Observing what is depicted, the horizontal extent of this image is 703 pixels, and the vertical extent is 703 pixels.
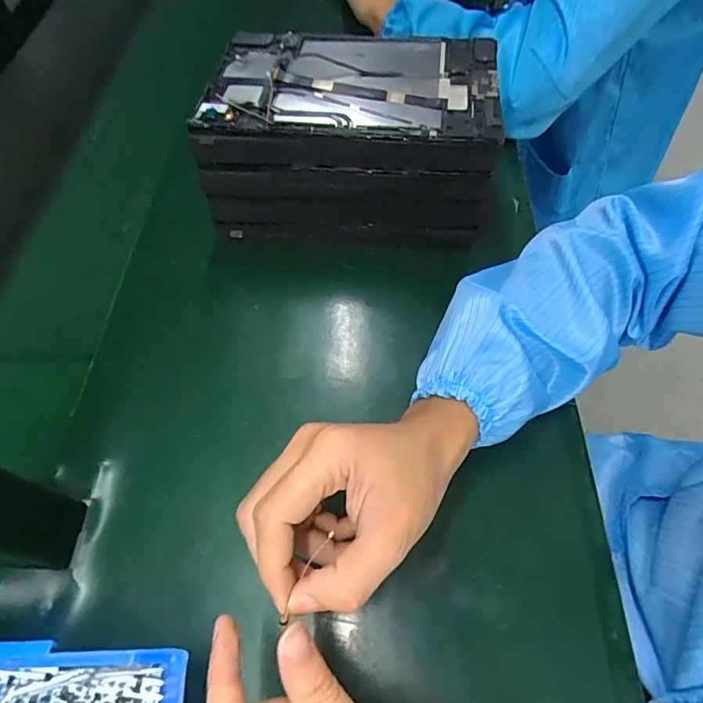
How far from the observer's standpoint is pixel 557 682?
0.268 meters

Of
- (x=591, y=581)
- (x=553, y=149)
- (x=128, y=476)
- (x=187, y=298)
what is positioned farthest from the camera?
(x=553, y=149)

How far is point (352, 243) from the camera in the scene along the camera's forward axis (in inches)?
17.10

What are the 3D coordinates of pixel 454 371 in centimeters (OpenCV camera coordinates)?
(6.5, 1.3, 29.2)

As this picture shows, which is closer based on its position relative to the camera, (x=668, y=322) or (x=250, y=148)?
(x=668, y=322)

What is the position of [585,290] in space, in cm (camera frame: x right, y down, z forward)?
(15.7, -4.1, 31.0)

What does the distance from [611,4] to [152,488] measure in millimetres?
562

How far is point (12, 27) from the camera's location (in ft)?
2.464

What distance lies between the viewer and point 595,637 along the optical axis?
28.0 cm

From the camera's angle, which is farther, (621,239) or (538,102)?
(538,102)

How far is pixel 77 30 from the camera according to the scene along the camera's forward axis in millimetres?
1564

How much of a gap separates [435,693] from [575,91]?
21.29 inches

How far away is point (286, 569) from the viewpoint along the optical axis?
0.212 meters

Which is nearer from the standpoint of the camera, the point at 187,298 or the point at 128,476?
the point at 128,476

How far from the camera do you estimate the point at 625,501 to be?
16.91 inches

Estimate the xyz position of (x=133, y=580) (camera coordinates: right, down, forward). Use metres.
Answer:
(-0.143, 0.151, 0.305)

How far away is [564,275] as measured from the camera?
1.051 feet

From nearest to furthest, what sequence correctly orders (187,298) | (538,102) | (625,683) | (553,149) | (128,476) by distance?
(625,683), (128,476), (187,298), (538,102), (553,149)

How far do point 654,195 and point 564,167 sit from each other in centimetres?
46.5

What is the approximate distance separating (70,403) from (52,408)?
0.042 ft

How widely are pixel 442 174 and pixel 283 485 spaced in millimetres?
270

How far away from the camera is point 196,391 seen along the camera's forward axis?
375 mm

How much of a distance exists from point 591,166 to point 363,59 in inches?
19.74
